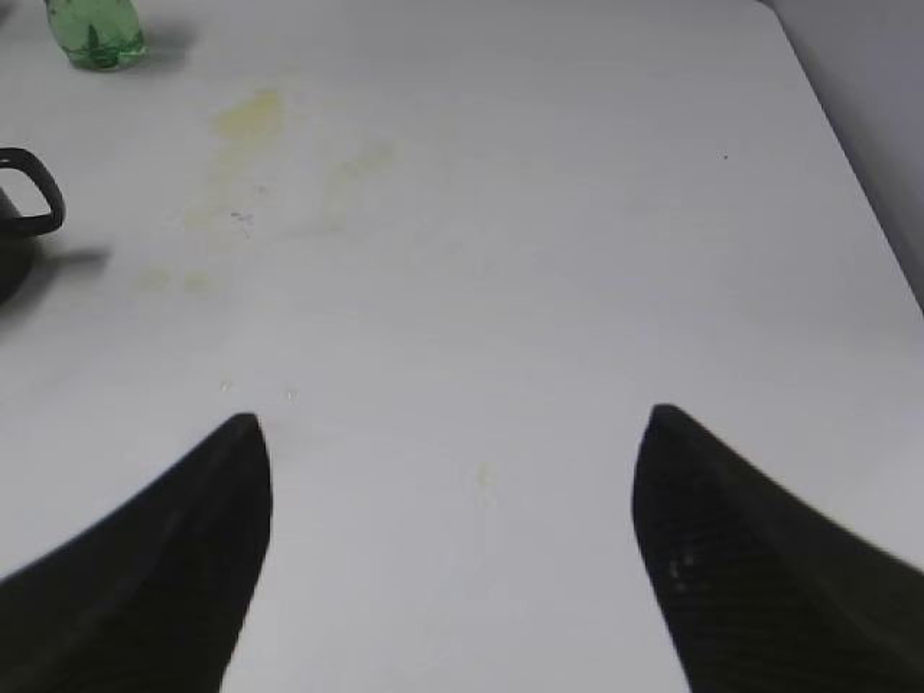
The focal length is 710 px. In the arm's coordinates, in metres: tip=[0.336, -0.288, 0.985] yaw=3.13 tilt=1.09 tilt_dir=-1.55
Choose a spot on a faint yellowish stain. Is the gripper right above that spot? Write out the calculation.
Faint yellowish stain: pixel (249, 129)
Going straight down, the gripper lands: below the image
Gap right in the image ≈ -0.149 m
Gap up in the image ≈ 0.354 m
Image right, in the arm's axes = (cos(yaw), sin(yaw)) = (cos(3.13), sin(3.13)) = (-1.000, 0.012)
Image up, in the arm's axes = (-sin(yaw), cos(yaw)) = (-0.012, -1.000)
Move = gap right × image right + gap up × image up = -0.149 × (-1.000, 0.012) + 0.354 × (-0.012, -1.000) = (0.145, -0.356) m
New position = tip + move = (0.336, -0.288) + (0.145, -0.356) = (0.481, -0.644) m
Distance to move = √(0.145² + (-0.356)²) = 0.384 m
Lined up (within 0.02 m)? 0.384 ≥ 0.02, so no
